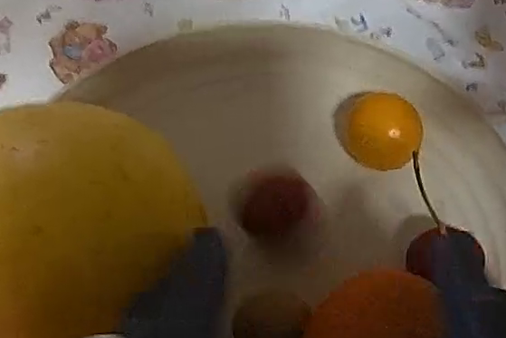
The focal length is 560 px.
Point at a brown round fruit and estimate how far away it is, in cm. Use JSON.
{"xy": [272, 329], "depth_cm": 16.5}
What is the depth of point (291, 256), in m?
0.184
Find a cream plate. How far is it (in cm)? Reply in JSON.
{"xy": [475, 128], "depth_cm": 19.8}
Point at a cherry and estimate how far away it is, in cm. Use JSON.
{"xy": [443, 252], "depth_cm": 10.6}
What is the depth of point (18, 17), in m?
0.186
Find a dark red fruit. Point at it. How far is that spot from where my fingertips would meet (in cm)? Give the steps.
Where the fingertips would meet: pixel (324, 244), depth ≈ 13.1 cm
Dark red fruit: pixel (278, 207), depth ≈ 18.7 cm
Forward = object depth - fingertip depth = 18.7 - 13.1 = 5.6 cm
Right of the fingertips ≈ -1.6 cm
Down from the fingertips ≈ 0.2 cm
Total distance = sqrt(forward^2 + right^2 + down^2) = sqrt(5.6^2 + (-1.6)^2 + 0.2^2) = 5.8 cm
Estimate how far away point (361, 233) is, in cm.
19.1
